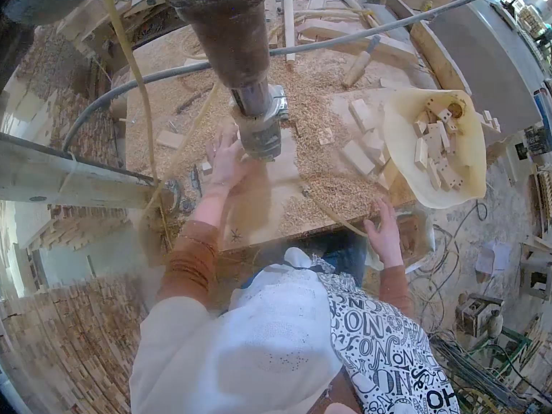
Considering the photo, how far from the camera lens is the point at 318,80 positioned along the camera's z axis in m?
0.585

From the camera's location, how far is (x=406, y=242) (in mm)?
1048

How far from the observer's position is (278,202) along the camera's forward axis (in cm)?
55.4

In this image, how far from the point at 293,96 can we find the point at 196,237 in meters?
0.431

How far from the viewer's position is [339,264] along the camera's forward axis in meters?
0.723

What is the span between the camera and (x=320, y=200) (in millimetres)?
541

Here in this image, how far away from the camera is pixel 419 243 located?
96.0 cm

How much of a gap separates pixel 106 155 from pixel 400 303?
8.160ft

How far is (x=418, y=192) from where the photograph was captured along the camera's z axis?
1.587ft

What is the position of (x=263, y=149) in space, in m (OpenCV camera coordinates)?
(-0.019, -0.090, 0.338)

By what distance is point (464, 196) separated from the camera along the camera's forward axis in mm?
538

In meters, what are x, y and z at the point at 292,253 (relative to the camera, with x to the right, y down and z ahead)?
(0.040, 0.114, 0.535)

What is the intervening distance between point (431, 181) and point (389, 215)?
0.760ft

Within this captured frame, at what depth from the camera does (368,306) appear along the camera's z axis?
0.252 meters

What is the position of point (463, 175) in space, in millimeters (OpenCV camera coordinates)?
(631, -100, 544)

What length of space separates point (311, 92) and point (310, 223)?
0.361 metres

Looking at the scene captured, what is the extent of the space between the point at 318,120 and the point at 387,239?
1.128ft

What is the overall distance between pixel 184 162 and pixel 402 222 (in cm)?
102.1
